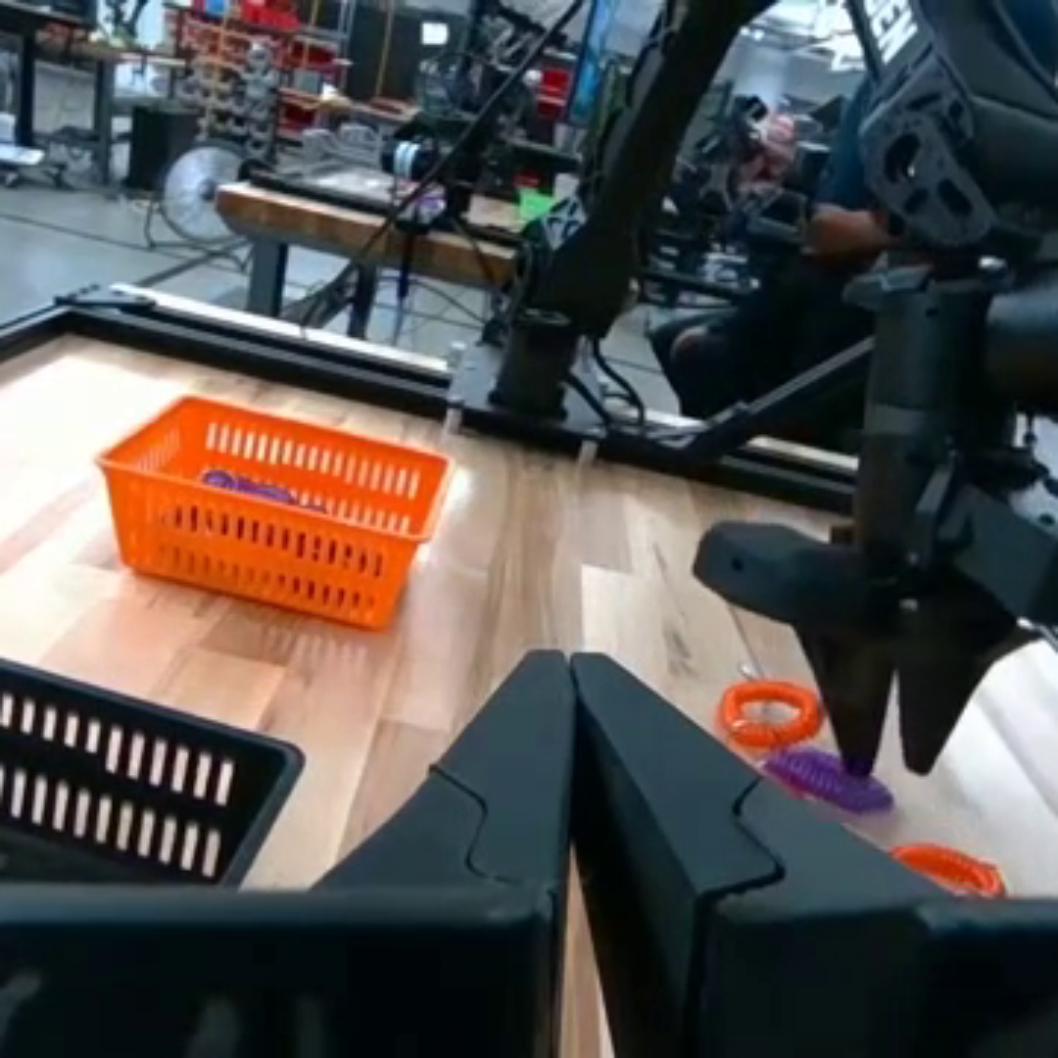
Prompt: For a two-finger grasp, how wide is the orange basket? (in metres)
Response: 0.143 m

Prompt: How far does the orange basket lie from the point of view of this shot? (in metres)
Response: 0.430 m

